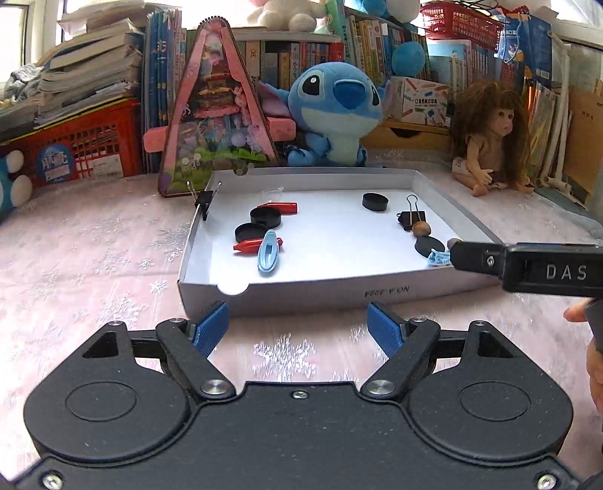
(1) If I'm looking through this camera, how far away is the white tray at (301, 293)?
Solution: approx. 0.190 m
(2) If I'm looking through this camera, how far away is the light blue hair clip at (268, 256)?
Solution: approx. 0.245 m
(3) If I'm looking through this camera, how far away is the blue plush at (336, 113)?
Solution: approx. 0.364 m
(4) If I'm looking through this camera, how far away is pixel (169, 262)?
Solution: approx. 0.242 m
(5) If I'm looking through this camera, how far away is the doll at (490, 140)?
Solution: approx. 0.442 m
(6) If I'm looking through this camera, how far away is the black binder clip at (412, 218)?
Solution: approx. 0.313 m
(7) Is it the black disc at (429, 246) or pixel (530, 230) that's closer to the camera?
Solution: the black disc at (429, 246)
